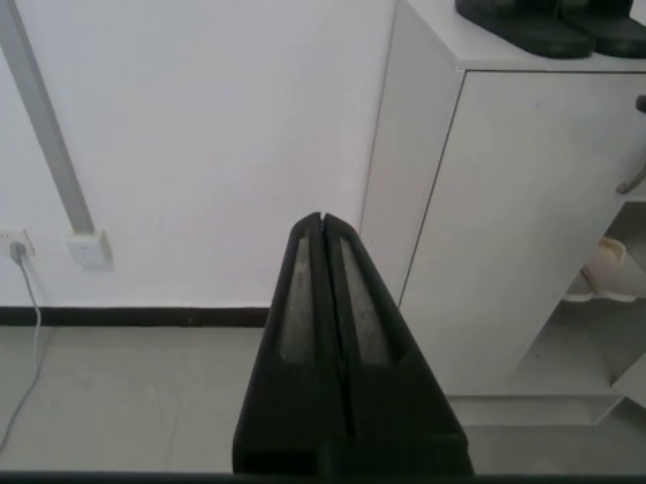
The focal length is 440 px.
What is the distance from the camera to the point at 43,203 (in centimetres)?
71.0

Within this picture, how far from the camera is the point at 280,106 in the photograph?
64.8 cm

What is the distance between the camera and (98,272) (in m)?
0.820

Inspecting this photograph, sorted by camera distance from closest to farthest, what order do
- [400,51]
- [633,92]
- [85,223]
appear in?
1. [633,92]
2. [400,51]
3. [85,223]

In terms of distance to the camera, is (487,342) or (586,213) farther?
(487,342)

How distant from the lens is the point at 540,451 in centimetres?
84.8

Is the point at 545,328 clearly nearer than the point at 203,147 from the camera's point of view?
No

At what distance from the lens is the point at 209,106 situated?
63.5cm

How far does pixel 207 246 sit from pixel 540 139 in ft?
1.887

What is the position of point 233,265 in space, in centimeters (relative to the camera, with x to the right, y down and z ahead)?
(-17.8, 4.6, 84.4)

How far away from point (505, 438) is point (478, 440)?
0.190 feet

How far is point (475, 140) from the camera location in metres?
0.422

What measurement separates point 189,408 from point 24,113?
1.910 feet

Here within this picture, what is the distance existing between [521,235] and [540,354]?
418 millimetres

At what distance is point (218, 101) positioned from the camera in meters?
0.631

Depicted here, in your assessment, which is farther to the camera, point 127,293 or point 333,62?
point 127,293

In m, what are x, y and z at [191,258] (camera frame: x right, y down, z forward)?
(-0.255, 0.033, 0.823)

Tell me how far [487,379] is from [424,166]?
1.470 feet

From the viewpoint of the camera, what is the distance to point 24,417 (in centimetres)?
77.0

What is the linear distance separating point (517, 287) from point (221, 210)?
0.475m

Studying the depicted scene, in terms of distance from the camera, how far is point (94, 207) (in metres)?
0.724

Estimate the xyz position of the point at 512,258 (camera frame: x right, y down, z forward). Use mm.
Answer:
(225, 20, 544)

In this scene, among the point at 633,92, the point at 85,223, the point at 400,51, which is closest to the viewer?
the point at 633,92
